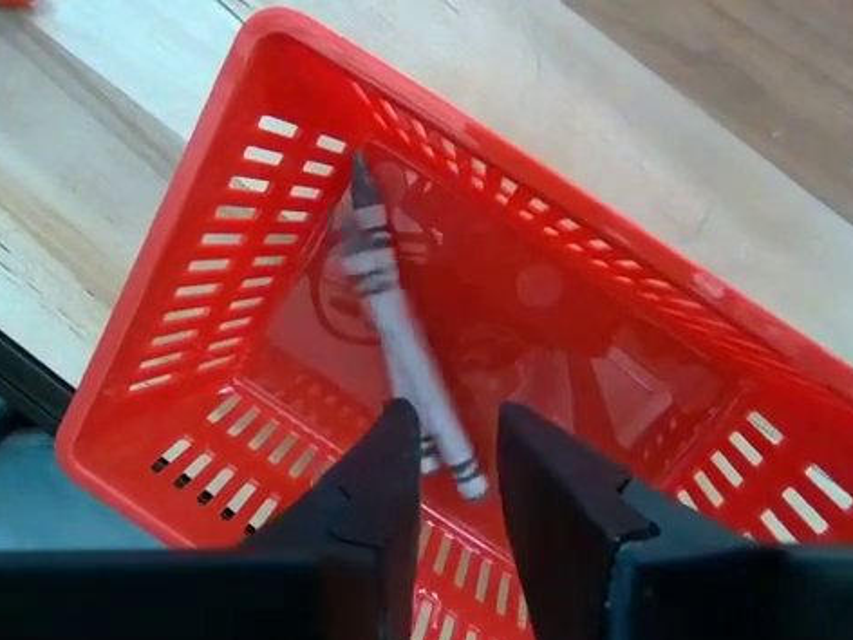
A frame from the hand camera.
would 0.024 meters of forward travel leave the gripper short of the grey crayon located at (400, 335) Yes.
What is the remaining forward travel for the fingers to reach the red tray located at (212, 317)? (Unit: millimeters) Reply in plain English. Along the gripper's pointing direction, the red tray located at (212, 317) lies ahead of the fingertips by 45 millimeters.
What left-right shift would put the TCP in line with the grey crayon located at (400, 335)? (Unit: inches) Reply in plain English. The lateral move that lines the hand up with the grey crayon located at (400, 335) is 0.5 inches to the left.
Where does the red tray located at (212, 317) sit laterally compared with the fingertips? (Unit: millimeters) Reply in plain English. Taken left-right from the claw, the red tray located at (212, 317) is located 61 millimeters to the left.
